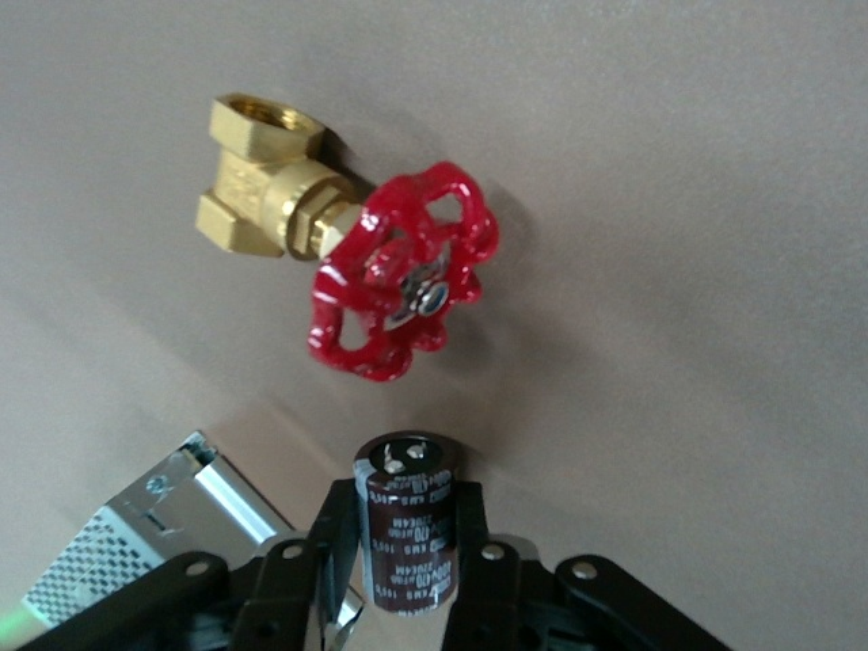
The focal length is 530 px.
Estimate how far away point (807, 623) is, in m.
0.146
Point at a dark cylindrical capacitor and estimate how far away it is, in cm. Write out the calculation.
Location: (408, 521)
Edge pixels: (406, 431), (406, 615)
Size in the image = 615 − 431 = 184 px
Real size ≈ 5.2 cm
Depth = focal length × real size ÷ size in the image = 530 × 5.2 ÷ 184 = 15.0 cm
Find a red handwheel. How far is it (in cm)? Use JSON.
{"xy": [387, 271], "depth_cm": 9.8}
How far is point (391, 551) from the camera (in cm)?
14.7
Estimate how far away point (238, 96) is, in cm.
12.6
